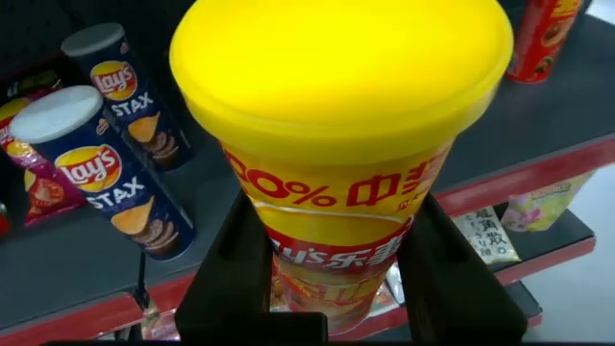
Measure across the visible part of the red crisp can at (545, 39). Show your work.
Real size ≈ 6.6 cm
Opposite edges: (517, 30), (561, 45)
Size in the image = sqrt((561 - 517)^2 + (45 - 30)^2) = 46 px
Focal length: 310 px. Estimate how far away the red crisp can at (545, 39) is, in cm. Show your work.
Distance = focal length * real size / size in the image = 310 * 6.6 / 46 = 44.5 cm
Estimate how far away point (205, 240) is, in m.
0.40
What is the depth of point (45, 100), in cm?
27.7
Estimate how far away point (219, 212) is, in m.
0.43
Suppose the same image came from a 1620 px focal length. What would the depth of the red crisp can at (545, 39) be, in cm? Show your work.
Distance = focal length * real size / size in the image = 1620 * 6.6 / 46 = 232.4 cm
